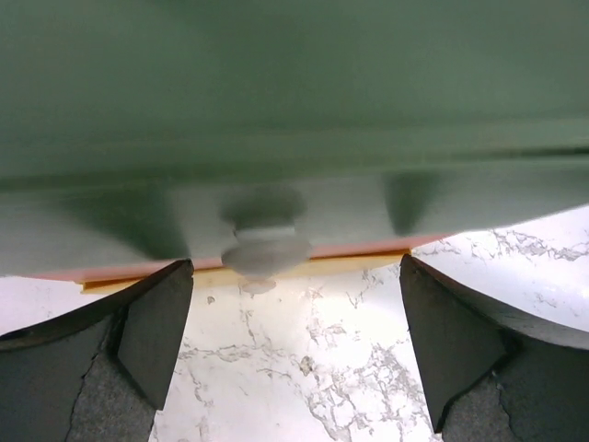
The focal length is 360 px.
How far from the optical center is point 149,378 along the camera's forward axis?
0.106m

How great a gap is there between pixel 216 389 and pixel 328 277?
110mm

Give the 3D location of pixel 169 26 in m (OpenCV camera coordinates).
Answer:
(-0.022, -0.033, 0.060)

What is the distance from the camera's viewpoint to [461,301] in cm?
9.6

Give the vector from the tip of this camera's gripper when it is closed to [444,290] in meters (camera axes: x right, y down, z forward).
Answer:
(0.044, 0.001, -0.044)

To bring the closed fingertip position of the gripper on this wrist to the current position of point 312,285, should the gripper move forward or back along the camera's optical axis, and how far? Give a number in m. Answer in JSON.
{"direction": "forward", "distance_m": 0.121}

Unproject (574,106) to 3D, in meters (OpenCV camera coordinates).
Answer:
(0.050, -0.021, 0.064)

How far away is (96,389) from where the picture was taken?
0.258 ft

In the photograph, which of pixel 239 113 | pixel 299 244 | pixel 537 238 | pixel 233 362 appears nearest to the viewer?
pixel 239 113

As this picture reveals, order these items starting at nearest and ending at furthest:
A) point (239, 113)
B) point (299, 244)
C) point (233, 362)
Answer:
point (239, 113)
point (299, 244)
point (233, 362)

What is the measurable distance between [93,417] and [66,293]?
0.666 feet

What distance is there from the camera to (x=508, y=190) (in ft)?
0.249

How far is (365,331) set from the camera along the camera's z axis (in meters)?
0.267

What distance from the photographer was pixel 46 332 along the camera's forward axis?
0.076 meters

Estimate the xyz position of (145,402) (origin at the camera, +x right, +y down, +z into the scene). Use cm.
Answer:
(-4.5, 5.2, 10.4)

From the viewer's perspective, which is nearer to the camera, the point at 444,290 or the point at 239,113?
the point at 239,113

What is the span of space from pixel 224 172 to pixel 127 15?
33 mm

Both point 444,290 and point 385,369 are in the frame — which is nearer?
point 444,290

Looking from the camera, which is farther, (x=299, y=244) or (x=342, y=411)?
(x=342, y=411)

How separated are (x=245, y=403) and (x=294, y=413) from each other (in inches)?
1.38

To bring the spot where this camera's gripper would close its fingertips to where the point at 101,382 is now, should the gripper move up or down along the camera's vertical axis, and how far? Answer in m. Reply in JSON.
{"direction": "down", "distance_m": 0.018}

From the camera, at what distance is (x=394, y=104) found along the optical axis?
6.0 centimetres

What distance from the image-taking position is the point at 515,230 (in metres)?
0.305

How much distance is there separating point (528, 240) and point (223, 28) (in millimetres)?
325

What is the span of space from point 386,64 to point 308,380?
9.31 inches

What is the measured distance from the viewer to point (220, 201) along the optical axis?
63mm

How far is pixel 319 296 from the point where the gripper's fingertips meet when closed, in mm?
126
